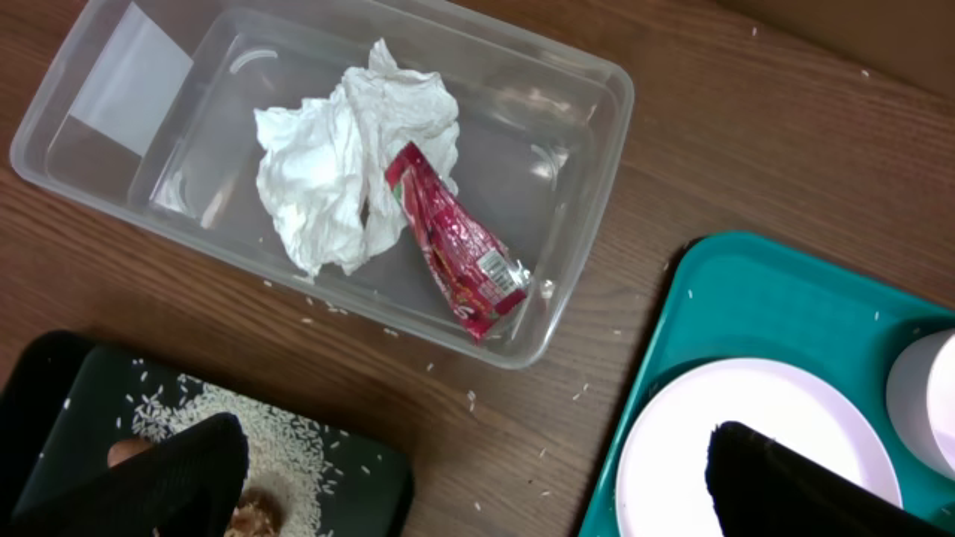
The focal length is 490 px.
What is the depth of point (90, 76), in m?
0.294
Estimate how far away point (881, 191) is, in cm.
38.0
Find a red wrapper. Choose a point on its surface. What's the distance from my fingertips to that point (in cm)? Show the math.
Where the fingertips would meet: pixel (475, 442), depth ≈ 9.5 cm
Red wrapper: pixel (482, 281), depth ≈ 34.3 cm
Ahead = object depth - fingertip depth = 34.3 - 9.5 = 24.8 cm
Right of the fingertips ≈ 0.3 cm
Down from the fingertips ≈ -2.6 cm
Distance = √(ahead² + right² + down²) = √(24.8² + 0.3² + (-2.6)²) = 24.9 cm
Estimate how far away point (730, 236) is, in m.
0.360
